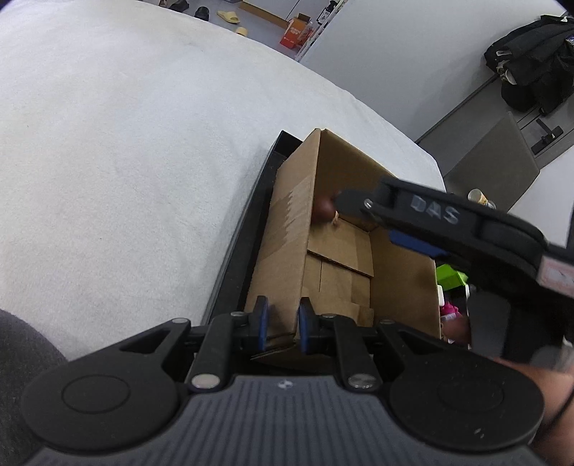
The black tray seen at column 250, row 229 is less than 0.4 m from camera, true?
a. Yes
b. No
a
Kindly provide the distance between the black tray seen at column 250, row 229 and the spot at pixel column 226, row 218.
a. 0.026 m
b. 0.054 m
a
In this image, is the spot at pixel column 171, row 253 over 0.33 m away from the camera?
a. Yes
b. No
b
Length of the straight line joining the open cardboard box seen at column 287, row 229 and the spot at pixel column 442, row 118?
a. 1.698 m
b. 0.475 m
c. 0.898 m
a
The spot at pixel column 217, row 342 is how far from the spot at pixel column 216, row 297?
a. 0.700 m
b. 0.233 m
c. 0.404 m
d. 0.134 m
d
